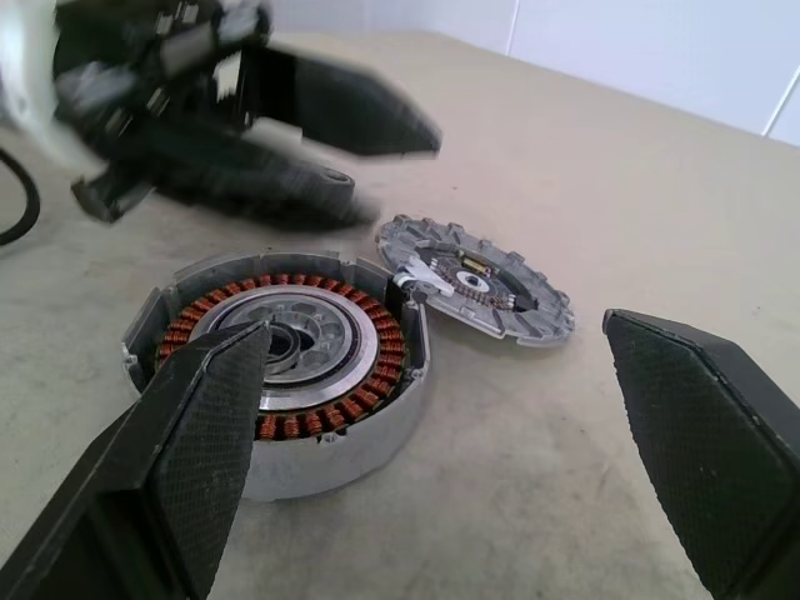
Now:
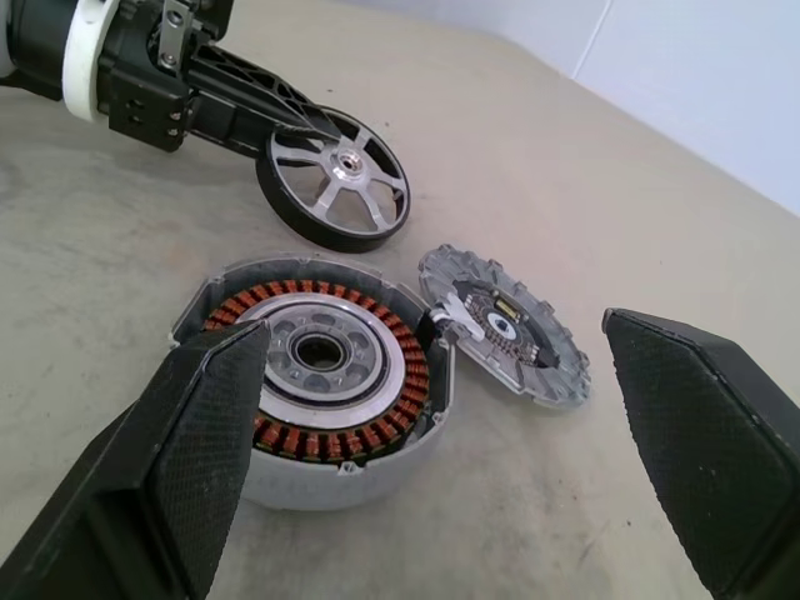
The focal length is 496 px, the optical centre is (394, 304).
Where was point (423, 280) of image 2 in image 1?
[381, 250]
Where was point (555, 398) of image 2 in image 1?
[539, 335]
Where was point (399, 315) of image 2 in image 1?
[365, 290]
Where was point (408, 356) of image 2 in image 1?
[379, 326]
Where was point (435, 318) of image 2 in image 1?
[399, 282]
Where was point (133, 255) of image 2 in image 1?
[87, 294]
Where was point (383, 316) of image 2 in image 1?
[348, 294]
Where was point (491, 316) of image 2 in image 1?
[461, 274]
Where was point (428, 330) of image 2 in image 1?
[395, 297]
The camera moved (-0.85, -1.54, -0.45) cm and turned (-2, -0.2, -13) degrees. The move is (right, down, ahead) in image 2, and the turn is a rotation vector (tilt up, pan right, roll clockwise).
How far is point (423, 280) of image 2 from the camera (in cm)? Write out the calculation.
Match in image 1: (381, 250)
Lens distortion: small
With the camera's turn undone = (381, 250) rotated by (2, 0.2, 13) degrees = (397, 231)
Shift in y = 231 − 280 = -49 px
Pixels from centre = 231 − 304 = -73 px
Depth = (focal length × move down − pixels from centre × move ahead) ÷ shift = (496 × (-1.54) − (-73) × (-0.45)) ÷ (-49) = (-763.84 − 32.85) ÷ (-49) = -796.69 ÷ (-49) = 16.3 cm
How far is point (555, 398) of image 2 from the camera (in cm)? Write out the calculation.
Match in image 1: (539, 335)
Lens distortion: small
With the camera's turn undone = (539, 335) rotated by (2, 0.2, 13) degrees = (532, 350)
Shift in y = 350 − 398 = -48 px
Pixels from centre = 350 − 304 = 46 px
Depth = (focal length × move down − pixels from centre × move ahead) ÷ shift = (496 × (-1.54) − 46 × (-0.45)) ÷ (-48) = (-763.84 − (-20.7)) ÷ (-48) = -743.14 ÷ (-48) = 15.5 cm
